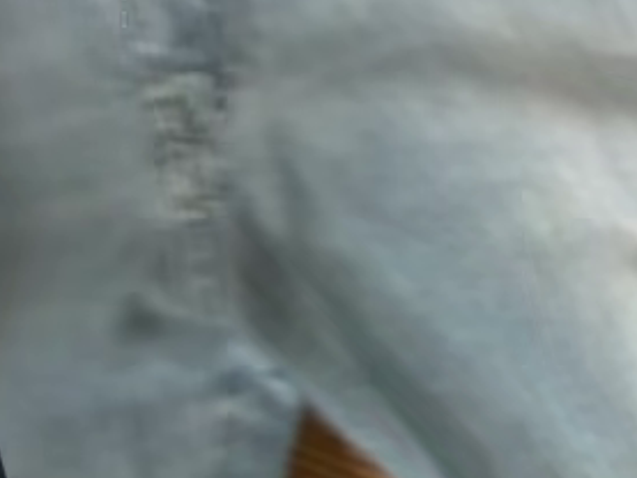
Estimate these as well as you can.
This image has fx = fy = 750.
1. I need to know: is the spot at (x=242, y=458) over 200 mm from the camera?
Yes
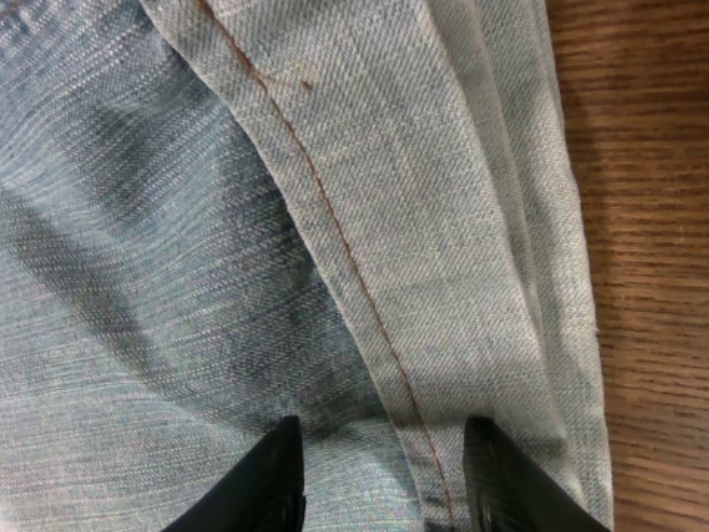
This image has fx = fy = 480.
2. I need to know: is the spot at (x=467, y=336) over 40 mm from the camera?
Yes
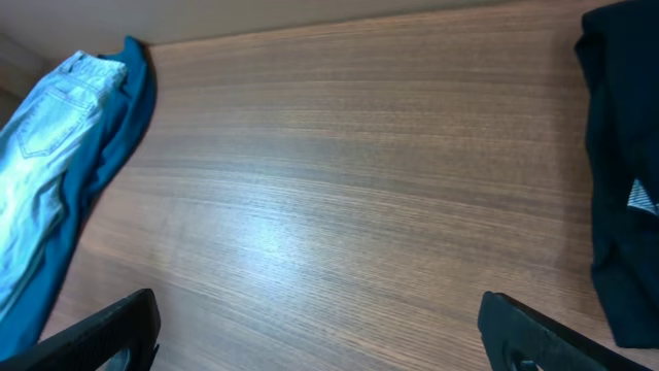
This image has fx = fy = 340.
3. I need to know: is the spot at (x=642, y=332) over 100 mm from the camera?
Yes
